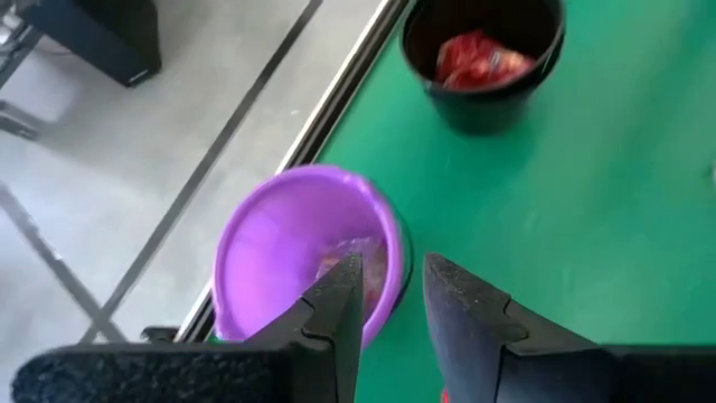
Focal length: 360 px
If a pointer landed on the red candy at [476, 62] when it was meant for the purple cup at [317, 207], which direction would correct it, left or right?
Left
Does nudging the red candy at [476, 62] on its left side, as the camera sees it, move it closer or farther, relative to the purple cup at [317, 207]?
Farther
With scissors working down from the picture's top, which of the red candy at [476, 62] or the purple cup at [317, 207] do they reach first?
The red candy
